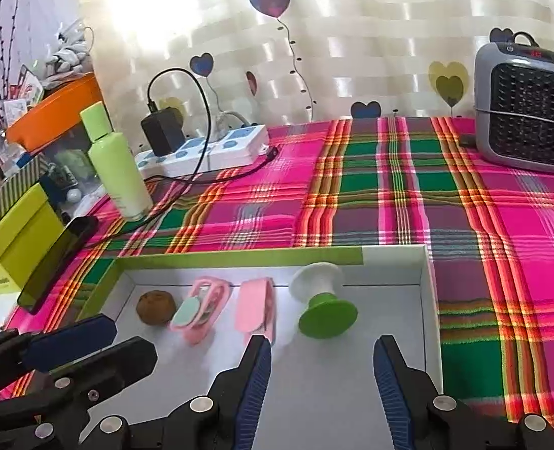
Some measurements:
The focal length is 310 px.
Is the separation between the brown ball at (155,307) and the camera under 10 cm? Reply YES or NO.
NO
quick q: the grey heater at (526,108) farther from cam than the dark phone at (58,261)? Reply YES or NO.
NO
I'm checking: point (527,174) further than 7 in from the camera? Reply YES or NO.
YES
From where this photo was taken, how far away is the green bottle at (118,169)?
Depth: 0.331 m.
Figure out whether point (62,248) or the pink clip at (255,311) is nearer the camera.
Looks like the pink clip at (255,311).
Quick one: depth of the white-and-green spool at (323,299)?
Depth: 0.159 m.
